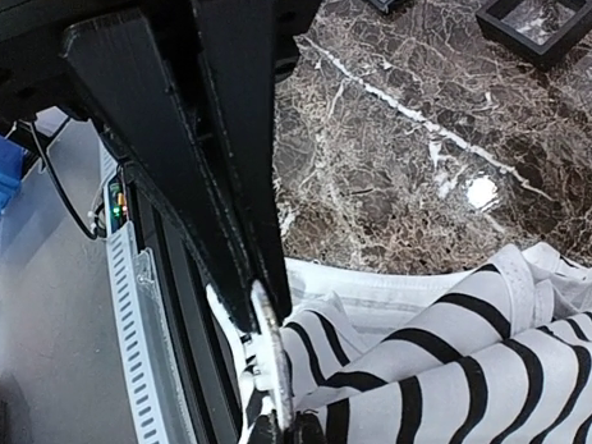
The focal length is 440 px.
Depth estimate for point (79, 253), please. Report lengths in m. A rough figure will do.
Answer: Roughly 0.49 m from the viewpoint.
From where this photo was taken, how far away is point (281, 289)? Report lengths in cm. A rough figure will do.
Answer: Around 10 cm.
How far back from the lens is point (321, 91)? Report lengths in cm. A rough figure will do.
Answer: Maybe 37 cm.
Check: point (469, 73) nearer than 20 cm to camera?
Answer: No.
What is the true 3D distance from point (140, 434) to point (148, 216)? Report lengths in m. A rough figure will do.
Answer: Looks like 0.22 m.
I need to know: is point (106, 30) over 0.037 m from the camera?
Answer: Yes.
